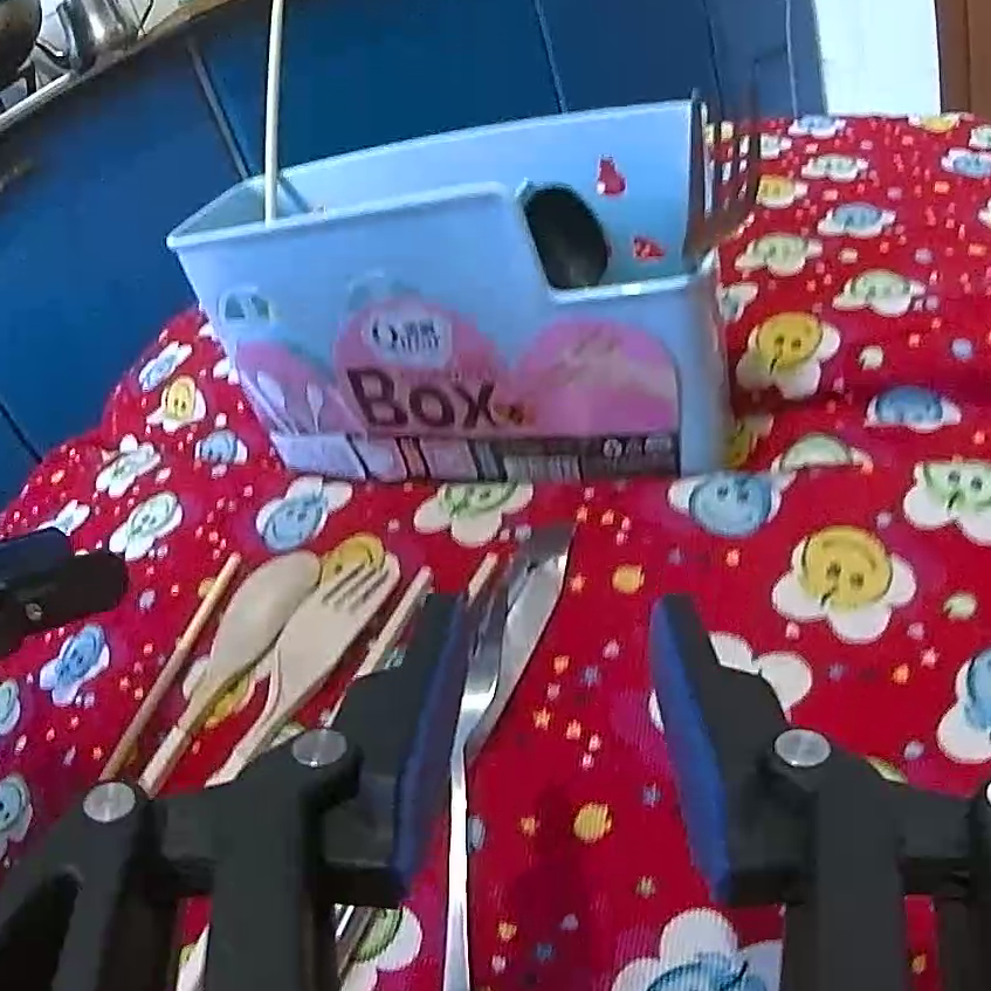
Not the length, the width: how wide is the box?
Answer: 12.6 centimetres
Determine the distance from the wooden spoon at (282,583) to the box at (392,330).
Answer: 9.7 centimetres
